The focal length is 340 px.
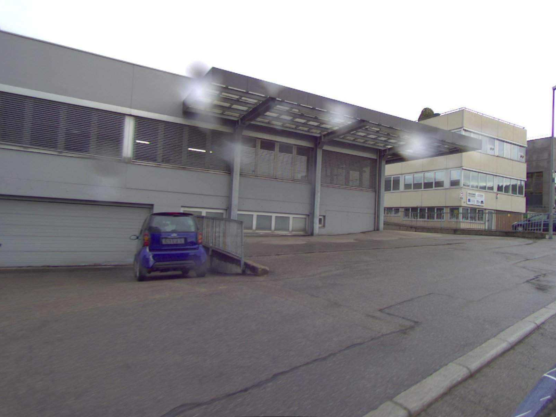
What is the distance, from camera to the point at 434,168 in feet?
103

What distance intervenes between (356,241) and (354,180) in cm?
548

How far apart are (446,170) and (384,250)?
74.6ft

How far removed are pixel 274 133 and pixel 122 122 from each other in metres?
6.81

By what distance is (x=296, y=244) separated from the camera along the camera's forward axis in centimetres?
1317

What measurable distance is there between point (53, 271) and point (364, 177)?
15442mm

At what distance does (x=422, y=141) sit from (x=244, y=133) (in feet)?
30.1

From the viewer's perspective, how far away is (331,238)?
1638cm

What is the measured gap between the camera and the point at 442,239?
15.3 meters

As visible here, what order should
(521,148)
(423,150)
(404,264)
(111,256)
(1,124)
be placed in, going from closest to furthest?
(404,264)
(111,256)
(1,124)
(423,150)
(521,148)

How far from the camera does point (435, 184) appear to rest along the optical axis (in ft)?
119

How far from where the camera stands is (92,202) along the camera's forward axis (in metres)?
13.3

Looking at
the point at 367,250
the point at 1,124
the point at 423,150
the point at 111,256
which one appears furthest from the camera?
the point at 423,150

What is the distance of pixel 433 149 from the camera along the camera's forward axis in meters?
18.0

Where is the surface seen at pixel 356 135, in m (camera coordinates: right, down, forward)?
(4.06, -3.63, 17.80)

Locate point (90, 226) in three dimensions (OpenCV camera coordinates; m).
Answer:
(-7.23, 0.67, 13.32)

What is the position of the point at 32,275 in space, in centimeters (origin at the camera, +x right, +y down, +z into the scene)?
(-776, 205, 1094)

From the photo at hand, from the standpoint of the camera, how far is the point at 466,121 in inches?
1140

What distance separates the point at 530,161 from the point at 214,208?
3854 centimetres

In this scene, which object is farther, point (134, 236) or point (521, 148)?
point (521, 148)

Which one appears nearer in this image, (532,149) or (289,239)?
(289,239)

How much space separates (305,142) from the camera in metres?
17.8

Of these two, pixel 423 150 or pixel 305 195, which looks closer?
pixel 305 195
